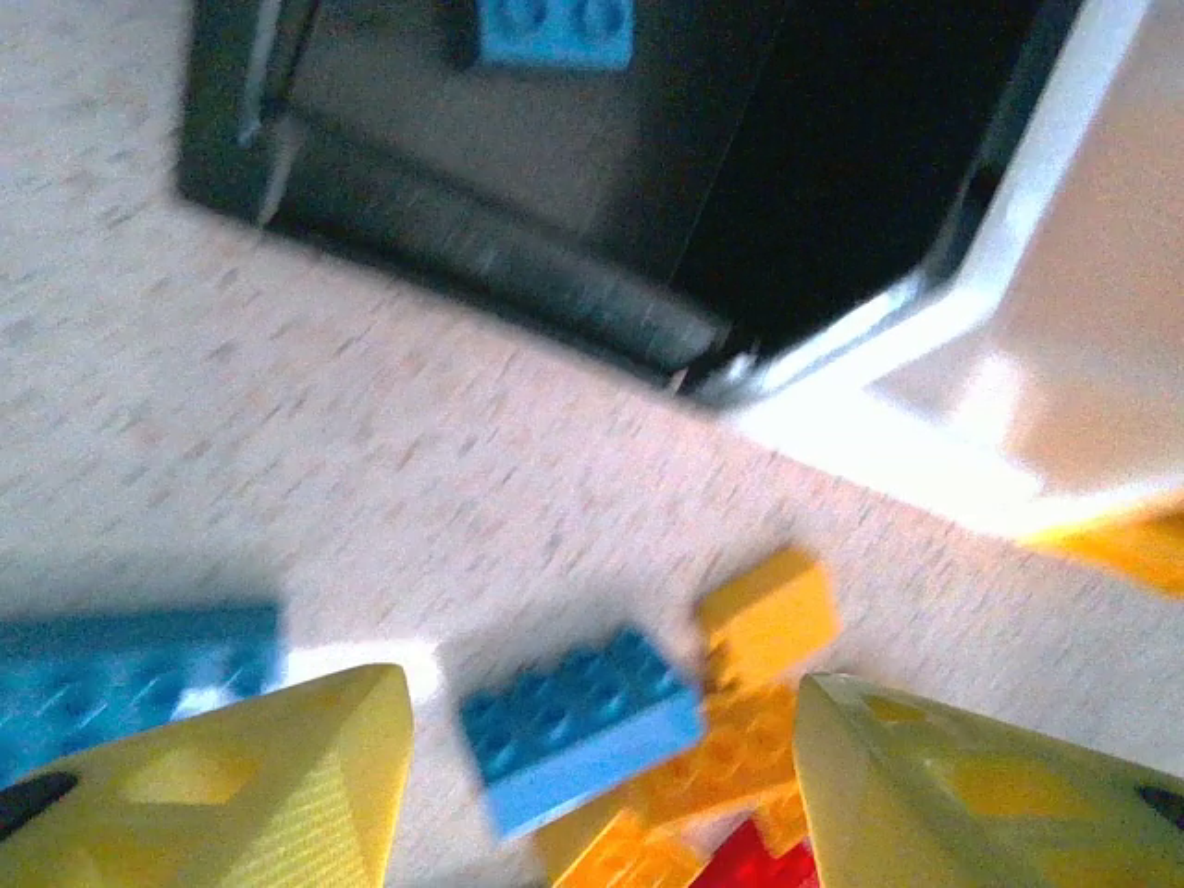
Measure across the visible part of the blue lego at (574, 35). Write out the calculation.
Actual size ≈ 3.2 cm
Edges: (478, 35), (633, 35)
Size in pixels = 633 - 478 = 155 px
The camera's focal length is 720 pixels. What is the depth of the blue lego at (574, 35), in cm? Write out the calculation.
Depth = focal length × actual size / size in pixels = 720 × 3.2 / 155 = 14.9 cm
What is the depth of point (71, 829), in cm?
5.6
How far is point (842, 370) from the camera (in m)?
0.149
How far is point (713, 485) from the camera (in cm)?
21.8
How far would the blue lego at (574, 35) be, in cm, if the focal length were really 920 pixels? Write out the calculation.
Depth = focal length × actual size / size in pixels = 920 × 3.2 / 155 = 19.0 cm
